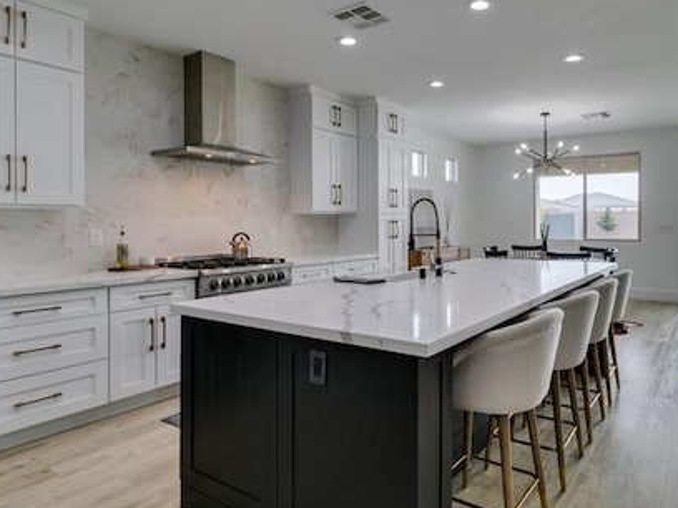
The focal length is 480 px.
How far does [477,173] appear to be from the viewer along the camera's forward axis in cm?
847

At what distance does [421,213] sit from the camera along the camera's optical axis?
278 inches

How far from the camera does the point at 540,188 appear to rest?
7889 mm

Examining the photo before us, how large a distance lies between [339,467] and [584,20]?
3.13 m

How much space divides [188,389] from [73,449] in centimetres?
121

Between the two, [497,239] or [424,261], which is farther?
[497,239]

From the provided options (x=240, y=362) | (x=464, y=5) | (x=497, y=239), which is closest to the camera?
(x=240, y=362)

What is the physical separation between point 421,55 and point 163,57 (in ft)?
6.91

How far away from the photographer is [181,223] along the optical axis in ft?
13.9

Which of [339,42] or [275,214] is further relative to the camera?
[275,214]

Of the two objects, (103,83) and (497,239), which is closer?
(103,83)

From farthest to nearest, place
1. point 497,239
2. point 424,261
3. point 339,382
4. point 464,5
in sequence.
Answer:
point 497,239 > point 424,261 > point 464,5 > point 339,382

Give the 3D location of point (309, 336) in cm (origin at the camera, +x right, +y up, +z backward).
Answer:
(-8, -26, -162)

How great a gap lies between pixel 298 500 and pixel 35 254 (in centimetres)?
265

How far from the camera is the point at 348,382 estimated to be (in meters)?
1.62

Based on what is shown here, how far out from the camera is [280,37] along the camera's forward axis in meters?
3.59

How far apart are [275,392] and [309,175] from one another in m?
3.34

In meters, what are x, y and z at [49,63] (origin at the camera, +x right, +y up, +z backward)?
(-1.75, 1.18, -3.13)

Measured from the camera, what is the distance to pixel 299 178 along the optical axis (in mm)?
5014

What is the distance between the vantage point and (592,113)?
222 inches

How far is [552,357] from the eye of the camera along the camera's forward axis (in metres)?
1.72

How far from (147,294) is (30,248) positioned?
803 mm

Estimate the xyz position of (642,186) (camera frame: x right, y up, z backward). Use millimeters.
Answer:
(4668, 1027, -6703)
